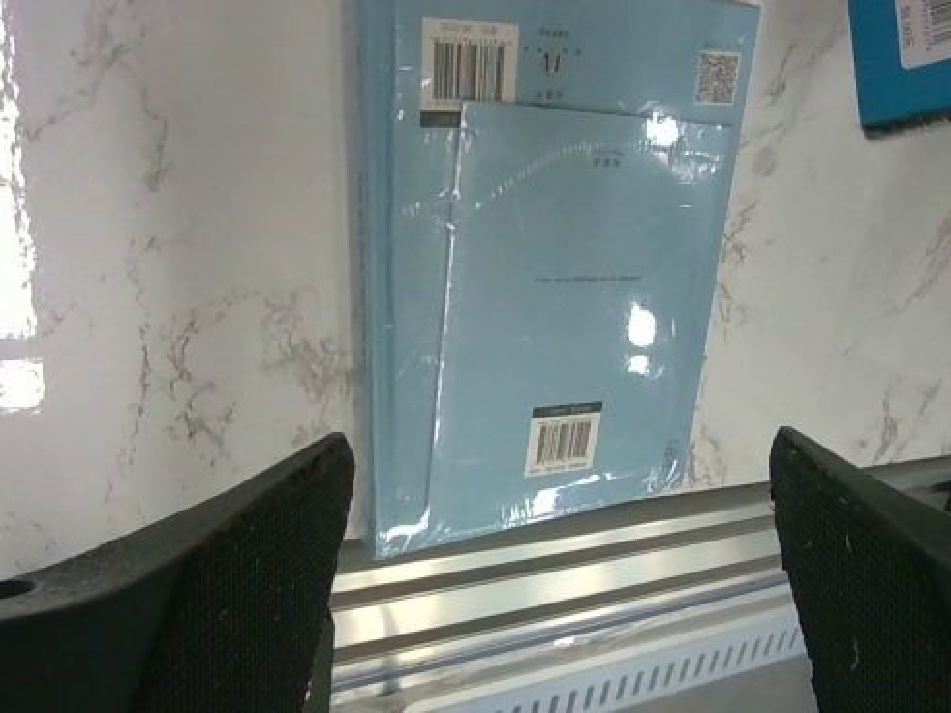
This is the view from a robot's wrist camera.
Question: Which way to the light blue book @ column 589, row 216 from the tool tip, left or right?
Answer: right

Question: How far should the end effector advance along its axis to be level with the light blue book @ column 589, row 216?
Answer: about 13.6 cm

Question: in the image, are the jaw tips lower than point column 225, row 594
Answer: no

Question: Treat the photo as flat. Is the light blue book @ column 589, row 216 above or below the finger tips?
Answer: above

